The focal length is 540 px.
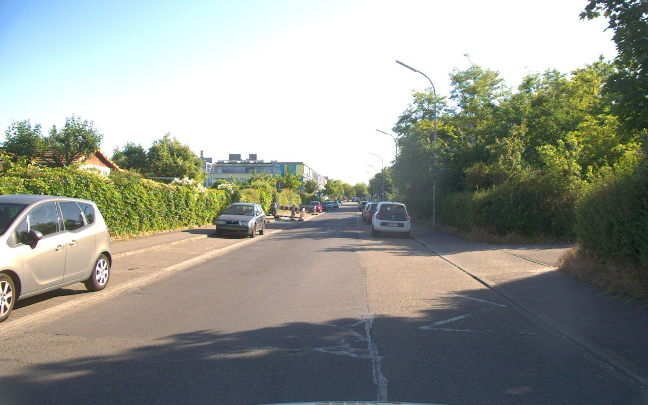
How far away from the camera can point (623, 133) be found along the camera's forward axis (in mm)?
7890

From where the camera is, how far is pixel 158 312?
722 cm

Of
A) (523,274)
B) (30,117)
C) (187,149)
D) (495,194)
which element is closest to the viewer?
(523,274)

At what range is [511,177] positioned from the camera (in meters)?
20.6

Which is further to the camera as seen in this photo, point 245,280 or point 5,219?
point 245,280

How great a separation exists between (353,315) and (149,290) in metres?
3.92

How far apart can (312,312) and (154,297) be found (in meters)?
2.79

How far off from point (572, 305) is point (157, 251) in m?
11.8

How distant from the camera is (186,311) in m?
7.28

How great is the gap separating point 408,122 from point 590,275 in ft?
106

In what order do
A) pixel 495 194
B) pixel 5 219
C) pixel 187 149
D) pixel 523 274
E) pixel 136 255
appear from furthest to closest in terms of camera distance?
pixel 187 149, pixel 495 194, pixel 136 255, pixel 523 274, pixel 5 219

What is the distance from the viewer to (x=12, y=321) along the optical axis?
22.6ft

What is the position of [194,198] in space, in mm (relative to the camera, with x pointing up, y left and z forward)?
(8, 6572, 26625)

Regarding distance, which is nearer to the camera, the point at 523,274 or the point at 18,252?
the point at 18,252

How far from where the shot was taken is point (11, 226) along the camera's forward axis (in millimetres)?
7047

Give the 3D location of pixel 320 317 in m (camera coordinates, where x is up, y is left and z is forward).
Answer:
(-1.44, 0.12, 7.00)

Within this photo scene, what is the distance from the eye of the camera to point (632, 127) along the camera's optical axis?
24.8 feet

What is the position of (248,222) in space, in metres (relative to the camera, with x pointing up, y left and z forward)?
(-0.97, 3.57, 24.08)

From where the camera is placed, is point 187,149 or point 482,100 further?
point 482,100

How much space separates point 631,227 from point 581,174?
14946 millimetres

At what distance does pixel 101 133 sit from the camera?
1919 centimetres

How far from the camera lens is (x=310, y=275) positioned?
36.0 ft

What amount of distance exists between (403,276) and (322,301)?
3.63m
